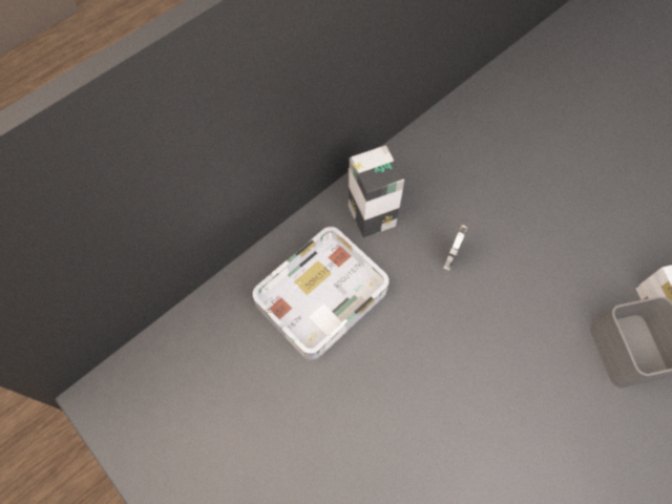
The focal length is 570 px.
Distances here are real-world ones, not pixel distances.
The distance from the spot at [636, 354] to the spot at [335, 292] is 0.40 meters.
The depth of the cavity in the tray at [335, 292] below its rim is 0.03 meters.
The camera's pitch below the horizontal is 65°.
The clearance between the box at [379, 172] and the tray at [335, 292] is 0.03 meters.
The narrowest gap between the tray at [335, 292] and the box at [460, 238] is 0.08 meters.
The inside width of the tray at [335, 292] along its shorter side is 0.11 meters.
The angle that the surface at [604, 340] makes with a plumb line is 0°.
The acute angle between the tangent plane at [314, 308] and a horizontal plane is 0°.
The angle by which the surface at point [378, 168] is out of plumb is 90°.
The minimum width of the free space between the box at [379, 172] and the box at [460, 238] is 0.09 meters.
